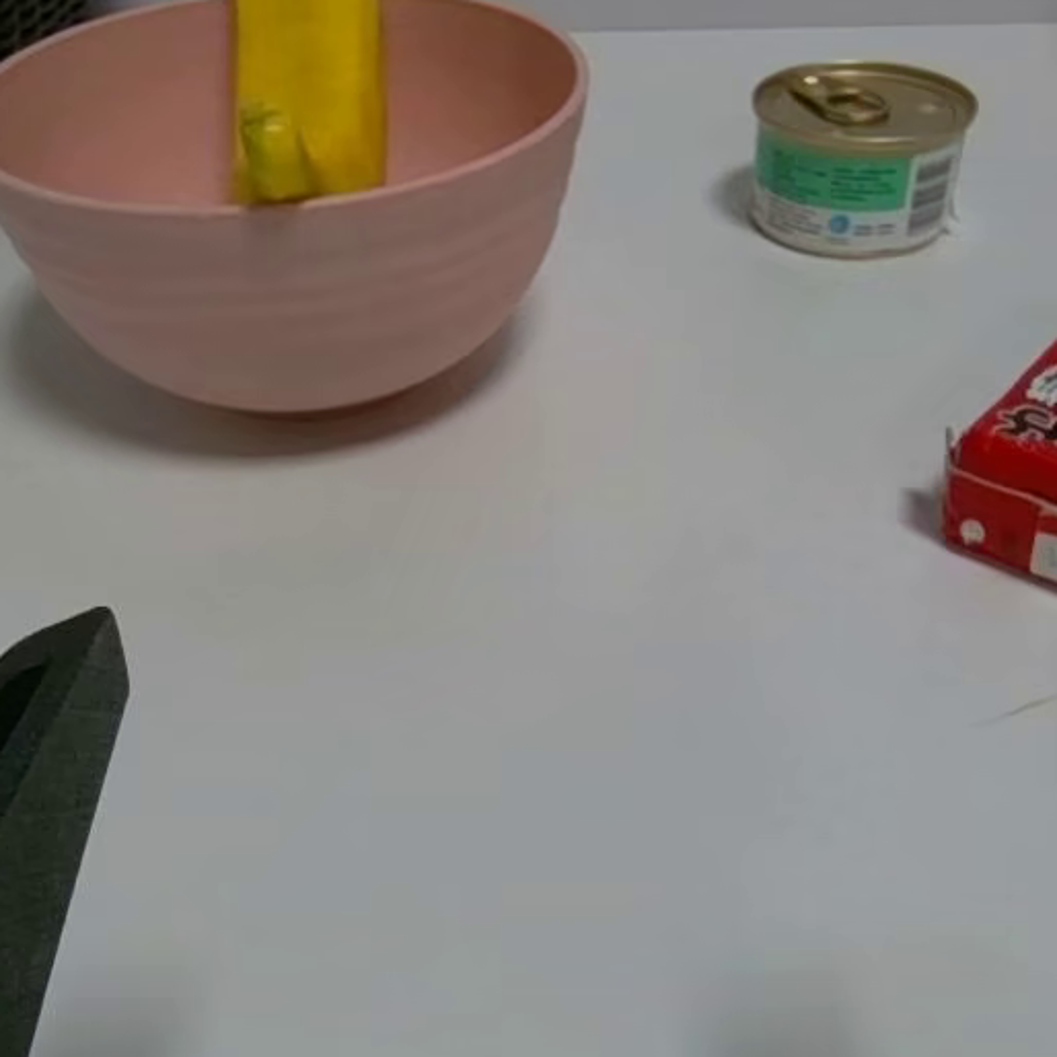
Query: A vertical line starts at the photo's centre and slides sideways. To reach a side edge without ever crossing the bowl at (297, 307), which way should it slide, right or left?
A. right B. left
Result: A
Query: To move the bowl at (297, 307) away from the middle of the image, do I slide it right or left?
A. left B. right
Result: A
